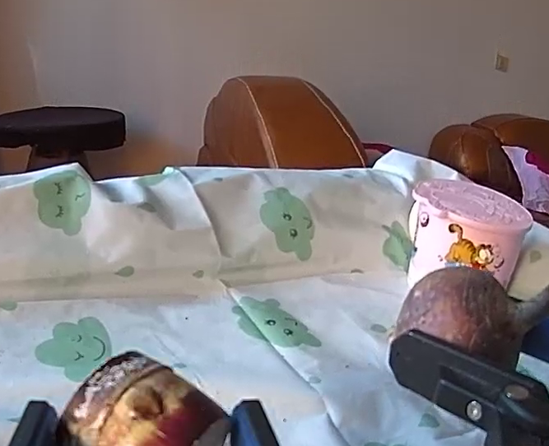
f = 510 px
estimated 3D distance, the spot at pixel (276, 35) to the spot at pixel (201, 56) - 0.4 meters
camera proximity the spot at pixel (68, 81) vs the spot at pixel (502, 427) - the spot at pixel (502, 427)
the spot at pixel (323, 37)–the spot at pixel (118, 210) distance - 2.3 meters
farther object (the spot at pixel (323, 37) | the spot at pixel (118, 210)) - the spot at pixel (323, 37)
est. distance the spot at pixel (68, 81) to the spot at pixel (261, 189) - 2.2 meters
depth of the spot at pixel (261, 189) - 0.4 meters
